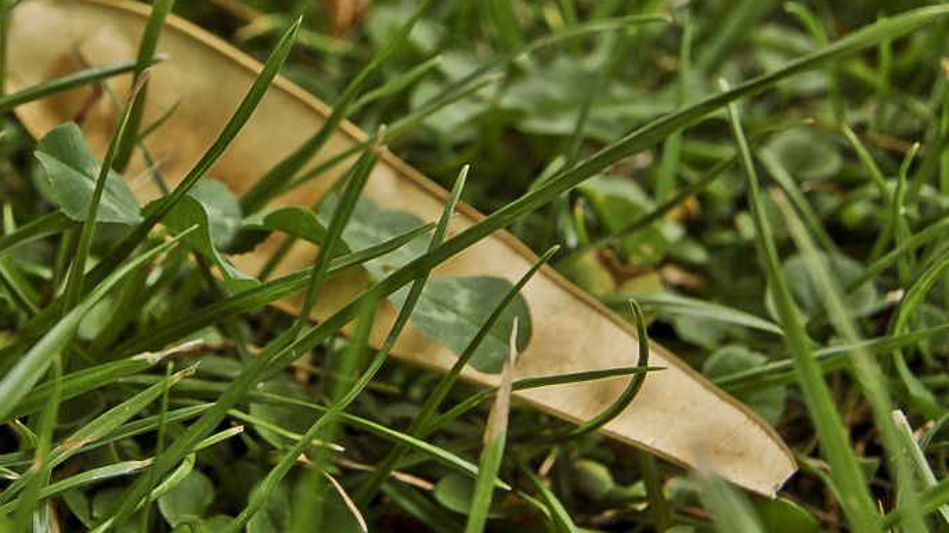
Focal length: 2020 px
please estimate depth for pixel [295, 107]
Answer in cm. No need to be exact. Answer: approx. 16 centimeters
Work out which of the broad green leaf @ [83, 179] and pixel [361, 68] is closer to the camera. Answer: the broad green leaf @ [83, 179]
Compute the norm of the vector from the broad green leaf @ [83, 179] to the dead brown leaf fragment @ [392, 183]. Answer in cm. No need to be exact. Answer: approx. 3 centimeters
